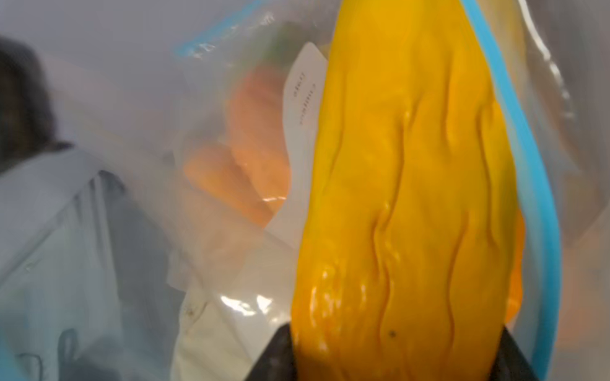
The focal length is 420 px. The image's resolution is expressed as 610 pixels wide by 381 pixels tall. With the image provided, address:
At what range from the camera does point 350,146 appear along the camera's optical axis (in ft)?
0.286

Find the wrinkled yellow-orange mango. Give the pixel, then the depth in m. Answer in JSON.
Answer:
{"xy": [410, 140], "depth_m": 0.083}

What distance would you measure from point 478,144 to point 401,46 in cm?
2.5

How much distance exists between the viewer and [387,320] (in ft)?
0.272

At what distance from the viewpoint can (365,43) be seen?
0.086 meters

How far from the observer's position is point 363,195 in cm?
8.6

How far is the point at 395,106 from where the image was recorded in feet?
0.275

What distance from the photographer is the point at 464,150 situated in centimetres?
8.1

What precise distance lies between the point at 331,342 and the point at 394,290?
0.015 meters

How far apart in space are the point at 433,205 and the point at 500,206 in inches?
0.54

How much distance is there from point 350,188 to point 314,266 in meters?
0.016

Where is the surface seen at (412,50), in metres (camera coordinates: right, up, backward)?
(0.023, 0.027, -0.082)

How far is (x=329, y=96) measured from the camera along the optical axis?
3.60 inches

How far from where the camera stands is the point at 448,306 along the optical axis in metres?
0.081

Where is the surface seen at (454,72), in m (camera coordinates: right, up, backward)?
(0.031, 0.023, -0.081)
